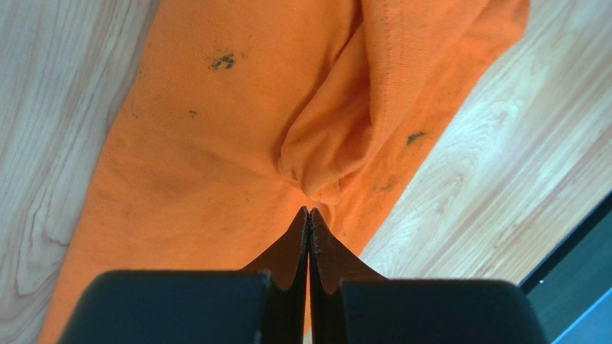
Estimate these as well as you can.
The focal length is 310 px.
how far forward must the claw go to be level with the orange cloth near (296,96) 4.8 cm
